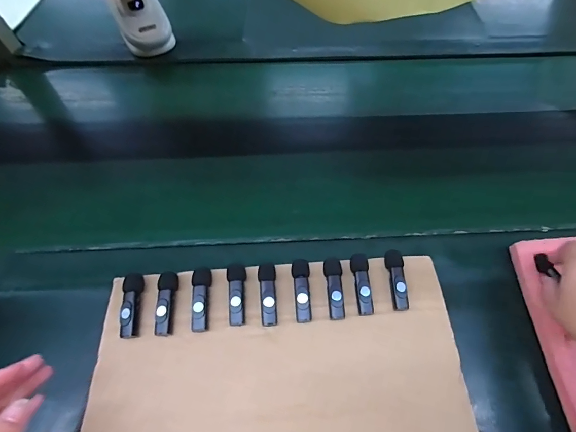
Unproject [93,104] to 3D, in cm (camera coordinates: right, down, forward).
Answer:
(-37.6, -21.8, 73.1)

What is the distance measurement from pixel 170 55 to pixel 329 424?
680 mm

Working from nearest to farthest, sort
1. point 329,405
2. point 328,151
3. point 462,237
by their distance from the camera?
point 329,405, point 462,237, point 328,151

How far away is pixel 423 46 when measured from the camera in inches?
25.87

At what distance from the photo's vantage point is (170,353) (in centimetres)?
35.8

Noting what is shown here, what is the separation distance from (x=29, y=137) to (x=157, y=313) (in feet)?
2.024

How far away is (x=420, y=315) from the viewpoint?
1.154 ft

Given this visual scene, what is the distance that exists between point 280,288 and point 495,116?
466 millimetres

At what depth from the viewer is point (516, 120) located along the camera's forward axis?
559 mm

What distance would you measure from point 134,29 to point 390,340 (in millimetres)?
674

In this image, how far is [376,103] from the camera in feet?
1.961

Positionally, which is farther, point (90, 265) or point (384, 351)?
point (90, 265)

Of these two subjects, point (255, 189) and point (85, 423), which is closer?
point (85, 423)

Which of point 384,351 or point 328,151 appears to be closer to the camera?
point 384,351

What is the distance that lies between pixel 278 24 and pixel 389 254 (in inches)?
21.34

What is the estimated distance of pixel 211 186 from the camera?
1.755 feet

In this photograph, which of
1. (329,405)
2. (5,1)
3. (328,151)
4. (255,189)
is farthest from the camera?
(5,1)

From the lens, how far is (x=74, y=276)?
0.473 metres

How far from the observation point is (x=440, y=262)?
1.402ft

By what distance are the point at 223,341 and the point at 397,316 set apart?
17.7cm

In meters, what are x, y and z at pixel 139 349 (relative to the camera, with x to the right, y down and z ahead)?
(-0.143, 0.130, 0.360)

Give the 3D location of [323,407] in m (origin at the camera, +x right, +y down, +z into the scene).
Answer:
(0.034, 0.178, 0.327)

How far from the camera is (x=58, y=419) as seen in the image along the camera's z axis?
40.4 centimetres
